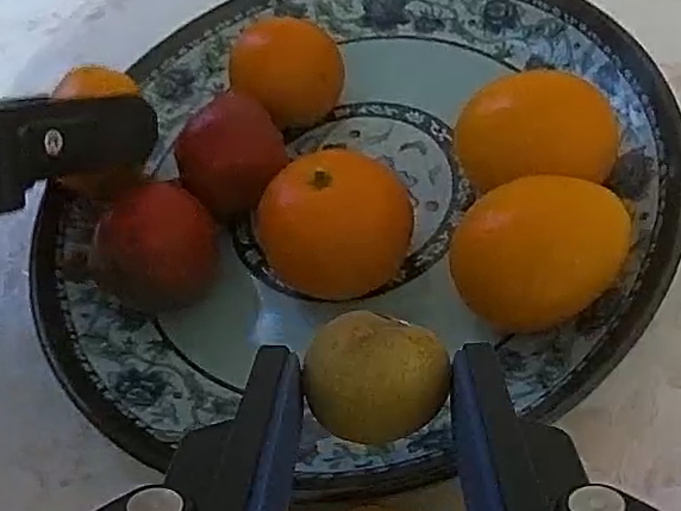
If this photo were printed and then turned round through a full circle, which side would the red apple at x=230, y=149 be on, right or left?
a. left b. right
a.
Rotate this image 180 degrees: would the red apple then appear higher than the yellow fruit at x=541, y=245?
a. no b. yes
a.
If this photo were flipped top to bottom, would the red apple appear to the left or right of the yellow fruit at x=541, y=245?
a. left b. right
a.
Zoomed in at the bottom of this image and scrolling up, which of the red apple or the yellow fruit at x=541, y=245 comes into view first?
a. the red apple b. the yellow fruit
b.
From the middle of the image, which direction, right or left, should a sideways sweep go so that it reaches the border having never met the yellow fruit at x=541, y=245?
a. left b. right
a.
